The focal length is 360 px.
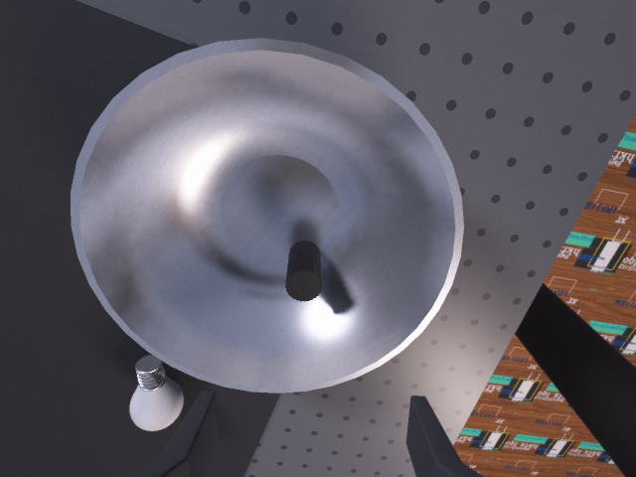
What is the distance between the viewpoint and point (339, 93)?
0.124 m

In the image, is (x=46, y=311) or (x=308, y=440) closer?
(x=46, y=311)

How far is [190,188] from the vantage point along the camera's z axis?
0.158 meters

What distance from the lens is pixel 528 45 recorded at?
14.5cm

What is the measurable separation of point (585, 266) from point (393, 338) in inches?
56.48

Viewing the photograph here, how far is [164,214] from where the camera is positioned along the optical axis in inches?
6.11

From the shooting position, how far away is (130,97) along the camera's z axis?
0.106 metres

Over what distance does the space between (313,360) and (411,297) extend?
0.055 m

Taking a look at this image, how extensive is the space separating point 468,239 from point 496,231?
0.014 meters

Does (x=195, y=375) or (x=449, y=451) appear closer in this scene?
(x=449, y=451)

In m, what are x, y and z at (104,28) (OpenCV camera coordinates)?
(-0.083, -0.082, 0.138)

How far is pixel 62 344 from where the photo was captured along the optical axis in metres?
0.204

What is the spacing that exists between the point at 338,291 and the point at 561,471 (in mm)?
2296

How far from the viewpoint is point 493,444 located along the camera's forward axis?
1668 millimetres

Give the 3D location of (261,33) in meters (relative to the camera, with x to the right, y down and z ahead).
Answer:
(-0.022, -0.081, 0.141)

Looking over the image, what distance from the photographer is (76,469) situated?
0.831 ft

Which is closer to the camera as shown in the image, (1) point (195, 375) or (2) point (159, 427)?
(1) point (195, 375)
